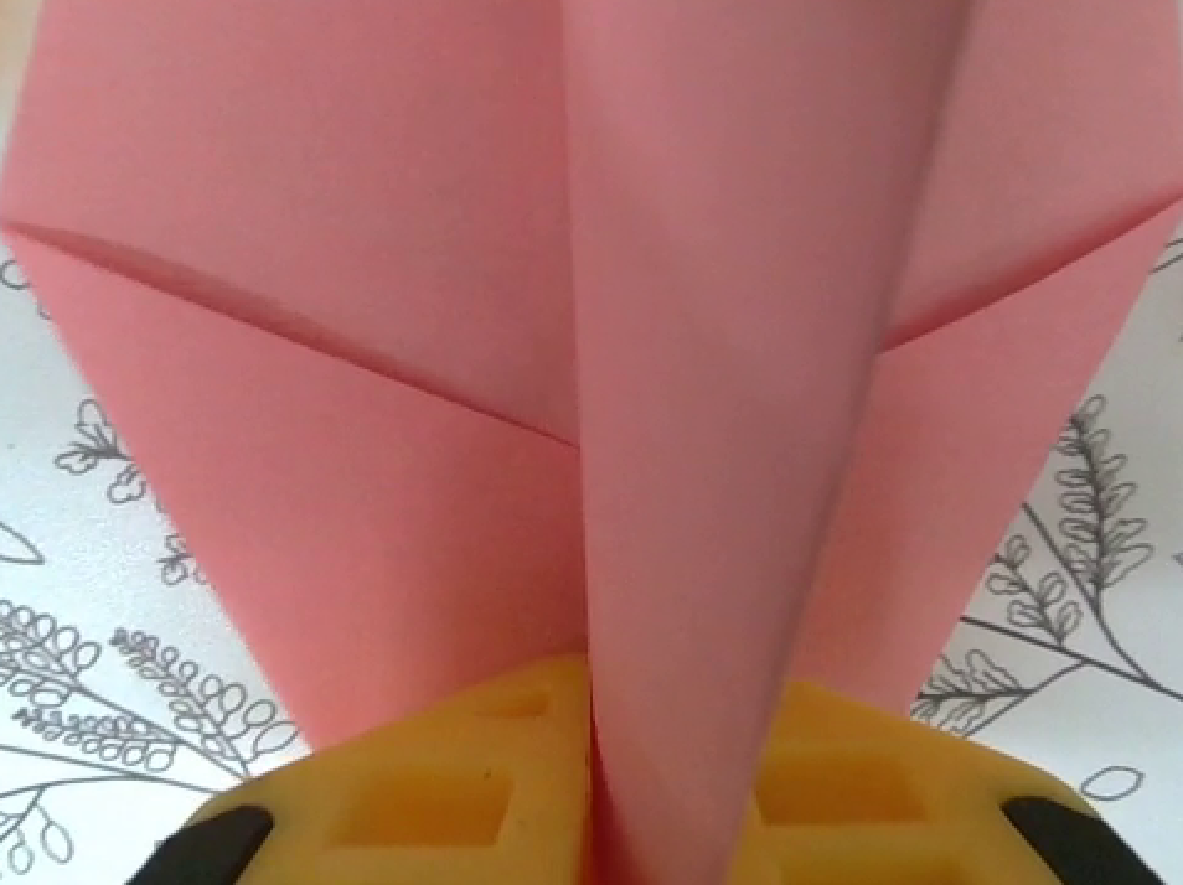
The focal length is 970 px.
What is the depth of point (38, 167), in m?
0.075
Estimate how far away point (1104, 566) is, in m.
0.094
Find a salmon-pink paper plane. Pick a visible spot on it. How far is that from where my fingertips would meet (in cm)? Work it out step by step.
Where the fingertips would meet: at (632, 692), depth: about 9.3 cm
Salmon-pink paper plane: at (395, 75), depth: about 7.5 cm
Forward = object depth - fingertip depth = 7.5 - 9.3 = -1.8 cm
Right of the fingertips: about -1.9 cm
Down from the fingertips: about -5.5 cm
Total distance = sqrt(forward^2 + right^2 + down^2) = sqrt((-1.8)^2 + (-1.9)^2 + (-5.5)^2) = 6.1 cm
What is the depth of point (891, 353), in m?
0.082
